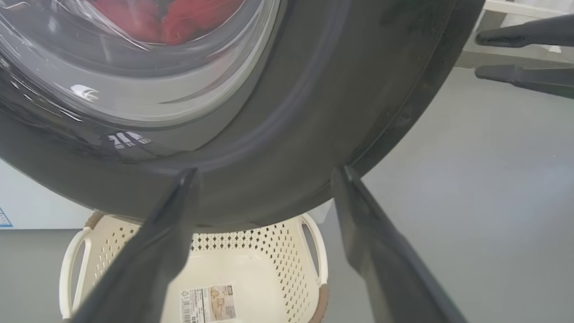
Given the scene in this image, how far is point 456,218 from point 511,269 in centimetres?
11.9

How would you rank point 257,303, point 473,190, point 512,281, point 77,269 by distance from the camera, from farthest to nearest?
point 473,190 > point 512,281 > point 257,303 > point 77,269

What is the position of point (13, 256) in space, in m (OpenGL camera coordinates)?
(-0.412, -0.145, -0.480)

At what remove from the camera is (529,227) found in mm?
702

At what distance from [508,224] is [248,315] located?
0.551 metres

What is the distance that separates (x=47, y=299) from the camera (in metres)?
0.450

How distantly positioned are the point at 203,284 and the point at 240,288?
0.181 ft

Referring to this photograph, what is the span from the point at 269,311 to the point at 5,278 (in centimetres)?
38.1

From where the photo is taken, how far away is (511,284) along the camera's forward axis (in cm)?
59.7

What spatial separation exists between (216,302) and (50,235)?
29.1 centimetres

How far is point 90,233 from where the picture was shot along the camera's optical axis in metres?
0.387

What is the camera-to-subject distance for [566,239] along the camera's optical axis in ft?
2.281

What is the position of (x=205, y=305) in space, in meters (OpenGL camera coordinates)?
(-0.115, -0.200, -0.476)

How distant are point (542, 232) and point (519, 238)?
0.222ft

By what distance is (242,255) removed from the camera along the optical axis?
21.19 inches

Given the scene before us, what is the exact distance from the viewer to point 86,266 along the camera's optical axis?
1.231ft

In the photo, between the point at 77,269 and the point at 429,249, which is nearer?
the point at 77,269

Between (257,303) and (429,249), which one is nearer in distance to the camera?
(257,303)

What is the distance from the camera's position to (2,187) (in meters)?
0.418

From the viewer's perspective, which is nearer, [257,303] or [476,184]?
[257,303]

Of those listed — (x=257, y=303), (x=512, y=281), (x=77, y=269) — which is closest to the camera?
(x=77, y=269)

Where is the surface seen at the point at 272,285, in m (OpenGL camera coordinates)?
(-0.023, -0.183, -0.511)

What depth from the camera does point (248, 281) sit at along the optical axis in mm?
511
